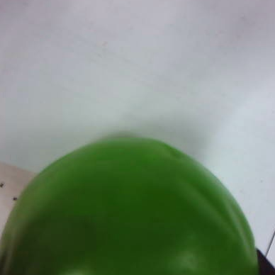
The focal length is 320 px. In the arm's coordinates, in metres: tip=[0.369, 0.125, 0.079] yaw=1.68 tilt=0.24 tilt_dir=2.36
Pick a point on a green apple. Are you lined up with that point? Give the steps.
Green apple: at (125, 227)
Where the gripper would land: (118, 179)
Offset right in the picture ≈ -0.001 m
Offset up in the picture ≈ 0.022 m (measured parallel to the ground, though from here the point appears below the landing spot)
Picture right, in the arm's axes = (cos(yaw), sin(yaw)) = (cos(1.68), sin(1.68)) = (-0.109, 0.994)
Picture up, in the arm's axes = (-sin(yaw), cos(yaw)) = (-0.994, -0.109)
Move = offset right · picture right + offset up · picture up = -0.001 · (-0.109, 0.994) + 0.022 · (-0.994, -0.109) = (-0.022, -0.003) m
Goal = tip + move = (0.369, 0.125) + (-0.022, -0.003) = (0.347, 0.122) m
Length of the move = √((-0.022)² + (-0.003)²) = 0.022 m
Lined up (within 0.02 m)? 0.022 ≥ 0.02, so no
